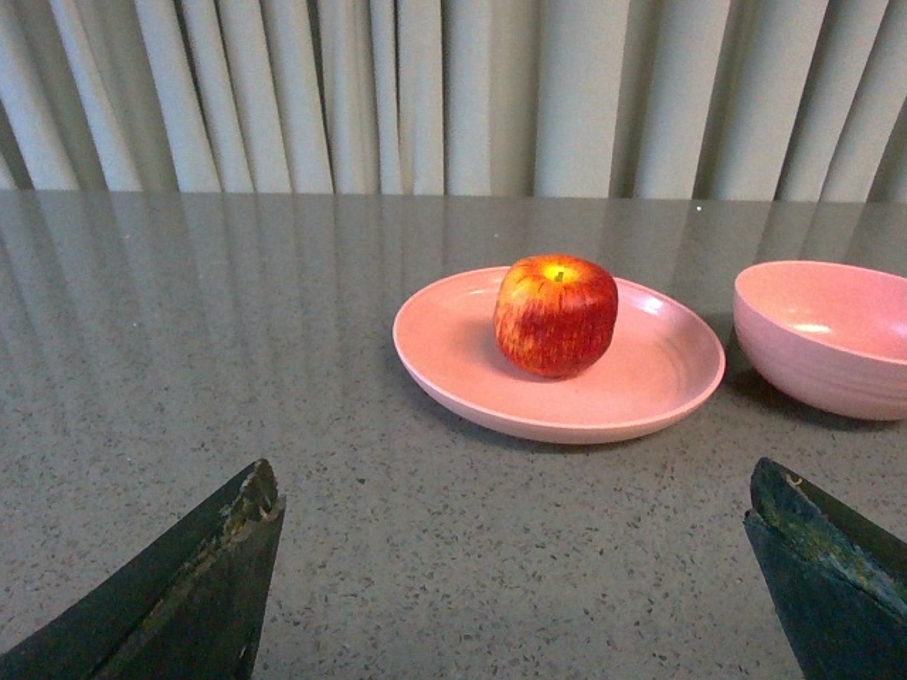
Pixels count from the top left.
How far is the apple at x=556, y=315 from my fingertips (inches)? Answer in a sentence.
The straight-line distance between the gripper tips and the apple at x=556, y=315 is 8.1 in.
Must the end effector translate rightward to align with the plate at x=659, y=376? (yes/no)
Yes
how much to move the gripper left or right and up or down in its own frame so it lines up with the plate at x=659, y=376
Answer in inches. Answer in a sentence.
The alignment correction needed for the plate at x=659, y=376 in the gripper's frame is 4.5 in right and 4.5 in down.
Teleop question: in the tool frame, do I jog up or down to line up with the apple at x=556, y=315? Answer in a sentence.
For pointing at the apple at x=556, y=315, the required vertical shift in the end effector's frame is down.
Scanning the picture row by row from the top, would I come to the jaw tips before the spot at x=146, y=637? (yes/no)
Yes.
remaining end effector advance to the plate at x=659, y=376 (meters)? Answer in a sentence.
Only counting the approach direction, the plate at x=659, y=376 is forward of the fingertip plane by 0.206 m.
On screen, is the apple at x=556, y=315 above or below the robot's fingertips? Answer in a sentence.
In the picture, the apple at x=556, y=315 is above the robot's fingertips.
